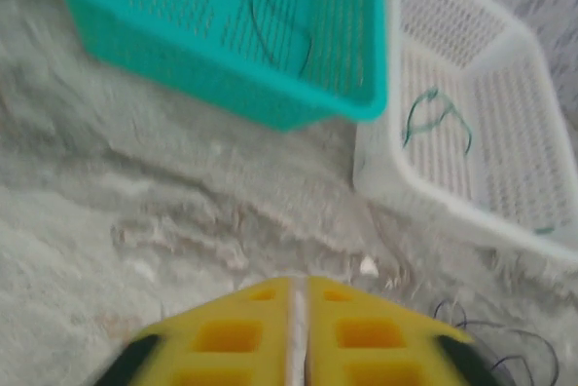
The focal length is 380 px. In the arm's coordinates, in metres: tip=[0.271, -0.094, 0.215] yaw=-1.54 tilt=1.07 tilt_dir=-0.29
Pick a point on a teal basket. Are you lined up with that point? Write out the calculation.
Teal basket: pixel (220, 64)
Spot straight below the gripper: (143, 345)
Gap right in the picture ≈ -0.003 m
Gap up in the picture ≈ 0.153 m
Picture right, in the arm's axes = (cos(yaw), sin(yaw)) = (cos(-1.54), sin(-1.54)) = (0.031, -1.000)
Picture up, in the arm's axes = (-sin(yaw), cos(yaw)) = (1.000, 0.031)
Move = gap right · picture right + gap up · picture up = -0.003 · (0.031, -1.000) + 0.153 · (1.000, 0.031) = (0.153, 0.008) m
New position = tip + move = (0.271, -0.094) + (0.153, 0.008) = (0.424, -0.086) m
Length of the move = √(0.153² + 0.008²) = 0.153 m
Lined up (within 0.02 m)? 0.153 ≥ 0.02, so no
